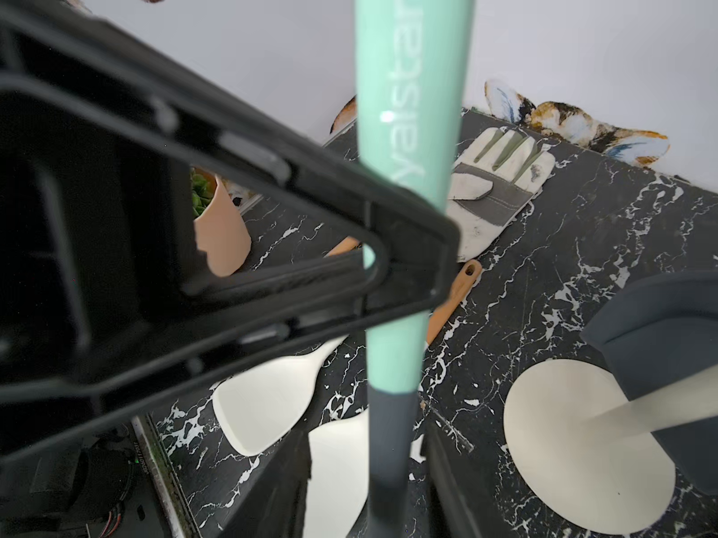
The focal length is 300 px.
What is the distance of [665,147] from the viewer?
1.340 ft

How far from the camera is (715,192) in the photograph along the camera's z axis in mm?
398

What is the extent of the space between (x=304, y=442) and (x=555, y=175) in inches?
19.93

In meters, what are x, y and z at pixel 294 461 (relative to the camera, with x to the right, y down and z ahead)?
(-0.016, 0.046, 0.077)

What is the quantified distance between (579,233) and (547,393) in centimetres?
20.8

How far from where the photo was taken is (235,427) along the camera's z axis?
31.5cm

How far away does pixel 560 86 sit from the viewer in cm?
46.0

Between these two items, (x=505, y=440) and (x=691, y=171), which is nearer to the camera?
(x=505, y=440)

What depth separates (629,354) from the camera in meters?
0.22

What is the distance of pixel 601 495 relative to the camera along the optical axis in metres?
0.25

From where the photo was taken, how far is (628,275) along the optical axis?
13.68 inches

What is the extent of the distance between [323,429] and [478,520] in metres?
0.29

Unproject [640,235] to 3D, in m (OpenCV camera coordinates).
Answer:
(0.353, -0.039, 0.369)

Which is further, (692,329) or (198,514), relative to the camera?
(198,514)

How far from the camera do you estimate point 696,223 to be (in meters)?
0.36

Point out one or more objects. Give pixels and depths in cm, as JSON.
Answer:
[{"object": "glove", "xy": [499, 185], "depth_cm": 45.1}]

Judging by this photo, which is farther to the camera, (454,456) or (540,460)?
(540,460)

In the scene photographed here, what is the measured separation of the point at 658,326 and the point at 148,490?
49.8 cm
